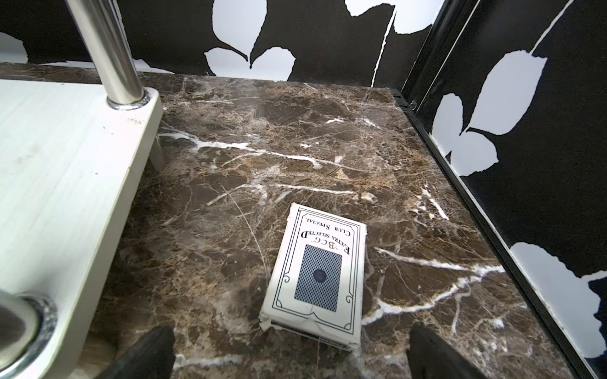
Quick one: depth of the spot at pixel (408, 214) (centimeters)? 24.7 centimeters.
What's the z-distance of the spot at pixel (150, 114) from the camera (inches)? It's roughly 7.0 inches from the lens.
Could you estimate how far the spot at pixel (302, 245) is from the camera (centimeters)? The camera is 18.2 centimeters from the spot at pixel (302, 245).
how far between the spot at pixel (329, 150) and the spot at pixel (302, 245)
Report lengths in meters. They're about 0.143 meters apart.
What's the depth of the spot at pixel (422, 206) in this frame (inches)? Looks like 10.2 inches.
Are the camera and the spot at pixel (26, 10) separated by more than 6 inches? yes
